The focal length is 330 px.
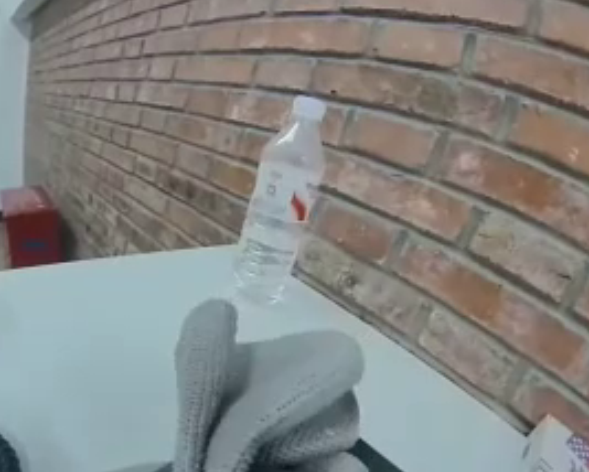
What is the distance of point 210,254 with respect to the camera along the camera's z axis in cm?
48.5

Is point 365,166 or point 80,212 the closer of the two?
point 365,166

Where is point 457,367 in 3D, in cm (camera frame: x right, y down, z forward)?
(19.3, 14.1, 36.6)

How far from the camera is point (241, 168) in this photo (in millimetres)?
566

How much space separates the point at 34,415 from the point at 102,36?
116.0cm

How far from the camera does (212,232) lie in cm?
61.5

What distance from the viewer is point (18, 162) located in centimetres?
191.6

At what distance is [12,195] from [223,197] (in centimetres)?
114.9

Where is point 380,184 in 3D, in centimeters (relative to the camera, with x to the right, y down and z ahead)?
(10.5, -6.4, 42.4)

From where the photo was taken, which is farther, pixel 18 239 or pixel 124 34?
pixel 18 239

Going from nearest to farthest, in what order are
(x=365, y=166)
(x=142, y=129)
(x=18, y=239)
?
(x=365, y=166) → (x=142, y=129) → (x=18, y=239)

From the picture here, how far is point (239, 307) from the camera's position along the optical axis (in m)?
0.370

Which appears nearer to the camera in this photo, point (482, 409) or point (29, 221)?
point (482, 409)

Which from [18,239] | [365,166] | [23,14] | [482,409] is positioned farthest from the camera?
[23,14]

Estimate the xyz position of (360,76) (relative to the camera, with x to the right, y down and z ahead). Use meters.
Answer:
(0.090, -0.204, 0.433)

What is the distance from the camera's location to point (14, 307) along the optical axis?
0.230m

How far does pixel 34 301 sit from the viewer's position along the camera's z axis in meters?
0.250

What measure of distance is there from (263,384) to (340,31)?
0.477 meters

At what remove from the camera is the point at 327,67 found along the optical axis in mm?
459

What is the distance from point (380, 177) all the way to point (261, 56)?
0.931ft

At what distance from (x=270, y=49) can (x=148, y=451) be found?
21.95 inches

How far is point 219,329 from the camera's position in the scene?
0.390 ft

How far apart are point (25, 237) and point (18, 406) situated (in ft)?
3.758
